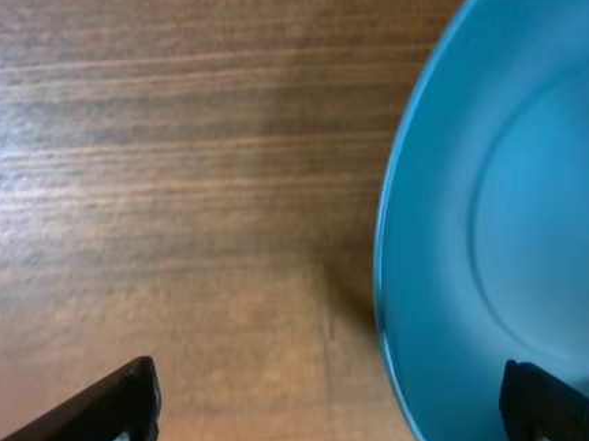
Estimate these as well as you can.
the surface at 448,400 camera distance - 13.5 cm.
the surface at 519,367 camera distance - 8.5 cm.
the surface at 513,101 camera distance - 13.8 cm.
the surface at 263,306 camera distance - 15.9 cm.
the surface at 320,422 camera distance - 16.8 cm.
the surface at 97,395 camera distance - 7.6 cm.
